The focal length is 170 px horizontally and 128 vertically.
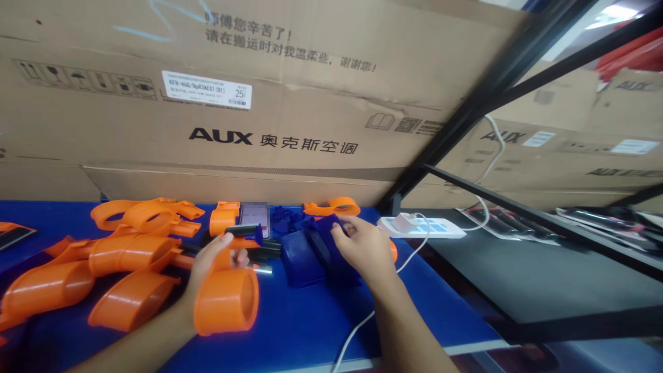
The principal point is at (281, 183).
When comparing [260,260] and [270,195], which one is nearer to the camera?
[260,260]

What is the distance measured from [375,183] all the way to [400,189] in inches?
3.45

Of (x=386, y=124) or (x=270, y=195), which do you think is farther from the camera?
(x=270, y=195)

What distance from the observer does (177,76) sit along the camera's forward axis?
268mm

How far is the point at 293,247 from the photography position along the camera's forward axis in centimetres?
36.4

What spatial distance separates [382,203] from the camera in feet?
1.814

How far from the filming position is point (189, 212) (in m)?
0.428

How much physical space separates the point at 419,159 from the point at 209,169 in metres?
0.552

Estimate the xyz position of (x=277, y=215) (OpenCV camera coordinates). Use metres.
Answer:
(-0.011, 0.121, 0.471)

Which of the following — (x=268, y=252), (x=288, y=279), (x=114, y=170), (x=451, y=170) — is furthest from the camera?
(x=451, y=170)

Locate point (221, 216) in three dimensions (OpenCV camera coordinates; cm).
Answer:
(-13.1, 10.0, 36.7)

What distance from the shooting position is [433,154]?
1.395ft

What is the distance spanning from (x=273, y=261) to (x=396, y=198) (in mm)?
450

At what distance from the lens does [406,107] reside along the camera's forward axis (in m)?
0.353

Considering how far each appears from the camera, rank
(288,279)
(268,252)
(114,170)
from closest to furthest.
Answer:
1. (288,279)
2. (268,252)
3. (114,170)

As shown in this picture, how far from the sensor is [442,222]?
0.509 meters

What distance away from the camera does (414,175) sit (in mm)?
470

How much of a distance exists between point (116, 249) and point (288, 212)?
0.365 meters

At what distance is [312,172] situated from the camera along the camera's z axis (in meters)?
0.452

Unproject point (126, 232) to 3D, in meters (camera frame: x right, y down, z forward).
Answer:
(-0.312, 0.132, 0.334)

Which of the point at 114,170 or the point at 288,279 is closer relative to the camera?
the point at 288,279

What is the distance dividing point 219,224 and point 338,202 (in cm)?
33.6

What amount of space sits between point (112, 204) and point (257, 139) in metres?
0.378
